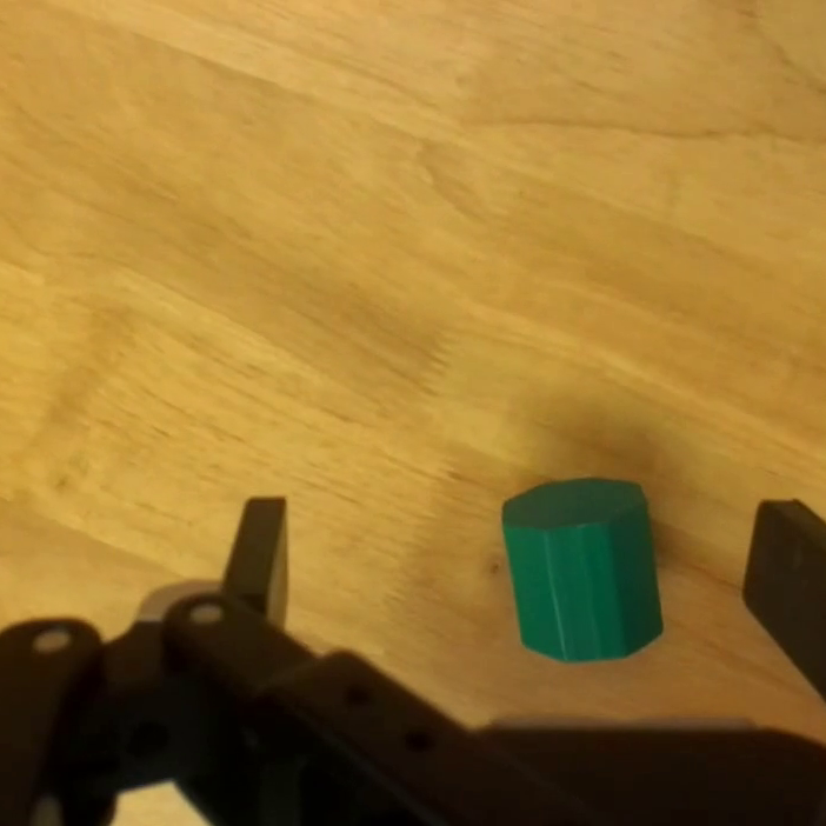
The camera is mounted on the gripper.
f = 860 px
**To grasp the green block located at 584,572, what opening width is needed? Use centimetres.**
3.7 centimetres.

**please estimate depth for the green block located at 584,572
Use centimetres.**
21.7 centimetres.

